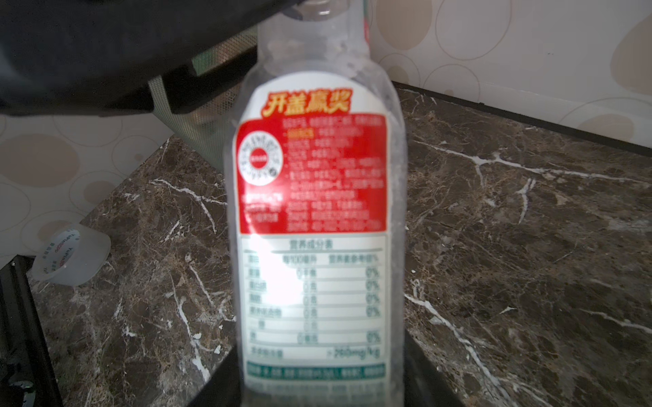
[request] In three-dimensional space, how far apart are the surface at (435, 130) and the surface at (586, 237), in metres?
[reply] 0.228m
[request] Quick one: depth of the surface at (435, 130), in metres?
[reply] 0.387m
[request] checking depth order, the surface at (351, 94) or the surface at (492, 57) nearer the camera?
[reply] the surface at (351, 94)
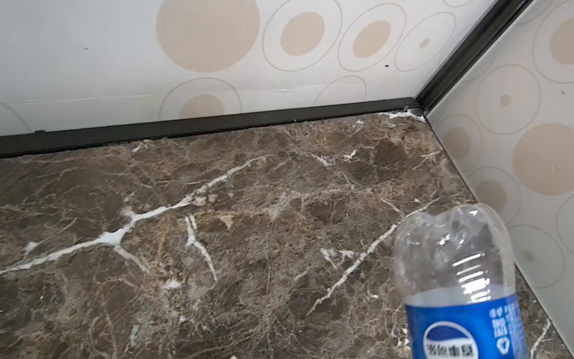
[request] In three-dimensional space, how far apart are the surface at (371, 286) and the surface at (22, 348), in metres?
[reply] 0.315m
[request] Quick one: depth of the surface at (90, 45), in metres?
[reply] 0.324m
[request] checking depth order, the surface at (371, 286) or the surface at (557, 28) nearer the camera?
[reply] the surface at (371, 286)
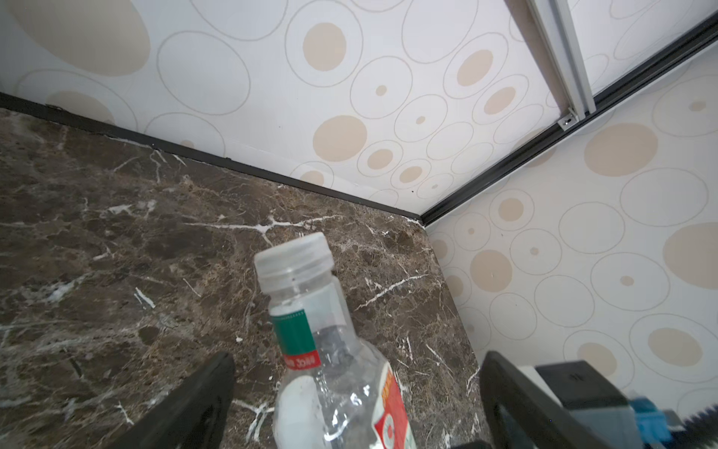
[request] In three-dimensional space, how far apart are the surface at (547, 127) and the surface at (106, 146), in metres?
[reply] 0.817m
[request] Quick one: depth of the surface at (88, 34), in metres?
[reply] 0.261m
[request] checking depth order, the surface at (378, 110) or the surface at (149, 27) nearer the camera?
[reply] the surface at (149, 27)
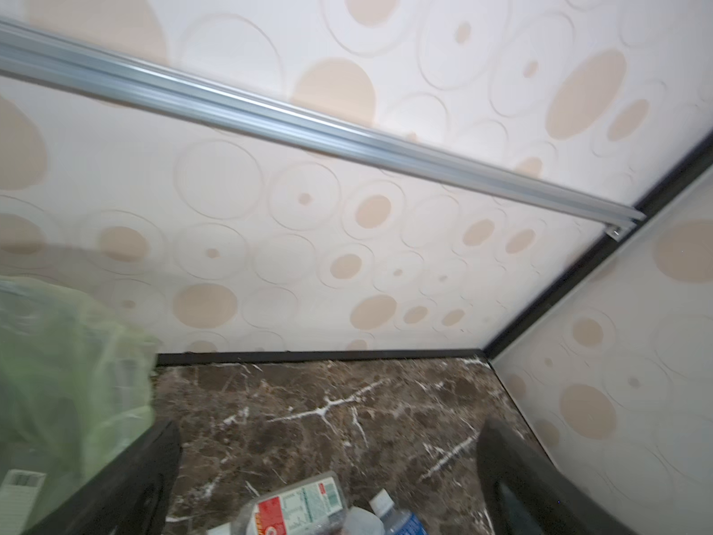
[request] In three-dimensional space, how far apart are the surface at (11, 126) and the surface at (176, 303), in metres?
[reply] 0.279m
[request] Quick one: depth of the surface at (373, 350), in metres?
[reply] 0.725m
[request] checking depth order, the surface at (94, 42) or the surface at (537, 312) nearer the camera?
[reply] the surface at (94, 42)
